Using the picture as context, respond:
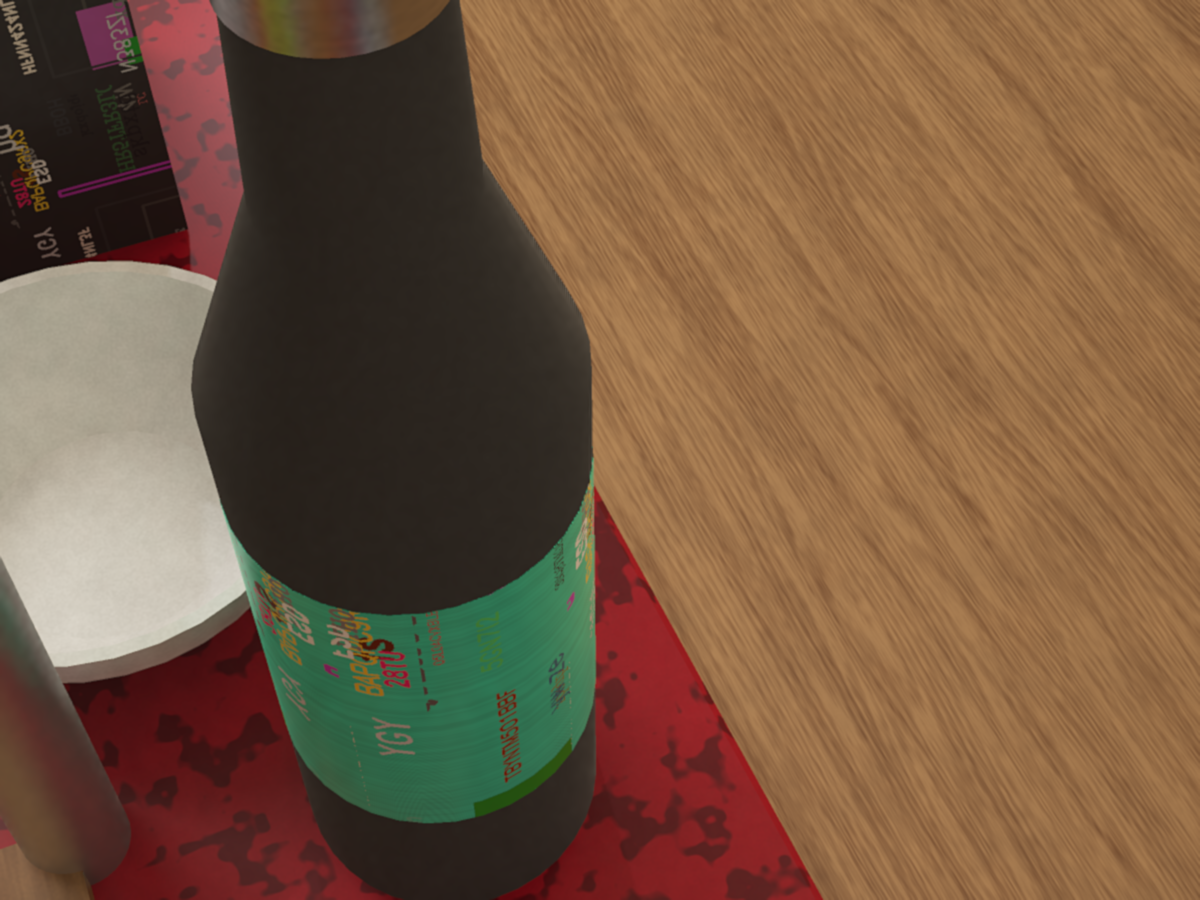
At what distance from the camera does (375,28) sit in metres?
0.215

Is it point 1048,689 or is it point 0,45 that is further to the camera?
point 1048,689

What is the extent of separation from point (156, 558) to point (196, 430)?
1.33 inches

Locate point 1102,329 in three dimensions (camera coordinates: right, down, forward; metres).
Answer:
(0.436, -0.104, 1.663)

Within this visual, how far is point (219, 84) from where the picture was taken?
0.517 meters

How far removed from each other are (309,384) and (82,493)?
196 millimetres

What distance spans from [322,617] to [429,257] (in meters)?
0.071

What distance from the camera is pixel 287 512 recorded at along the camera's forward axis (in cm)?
27.2

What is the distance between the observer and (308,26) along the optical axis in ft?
0.700

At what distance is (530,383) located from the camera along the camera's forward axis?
27.0cm

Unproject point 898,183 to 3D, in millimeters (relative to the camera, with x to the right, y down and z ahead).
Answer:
(274, -245, 1763)

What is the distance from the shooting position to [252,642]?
0.418 metres

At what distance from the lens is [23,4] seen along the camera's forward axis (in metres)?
0.415

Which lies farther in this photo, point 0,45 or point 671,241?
point 671,241

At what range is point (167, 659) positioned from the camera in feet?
1.279

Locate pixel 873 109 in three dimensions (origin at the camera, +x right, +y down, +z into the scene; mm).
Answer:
(259, -322, 1818)

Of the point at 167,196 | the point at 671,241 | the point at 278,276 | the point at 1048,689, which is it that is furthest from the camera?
the point at 671,241

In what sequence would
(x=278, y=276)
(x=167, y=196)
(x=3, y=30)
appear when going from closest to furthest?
(x=278, y=276), (x=3, y=30), (x=167, y=196)

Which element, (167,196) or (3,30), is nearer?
(3,30)

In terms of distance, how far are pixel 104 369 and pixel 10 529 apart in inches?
1.69

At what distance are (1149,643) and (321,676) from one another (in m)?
1.268

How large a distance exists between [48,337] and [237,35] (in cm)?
23.5

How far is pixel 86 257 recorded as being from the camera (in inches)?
18.93
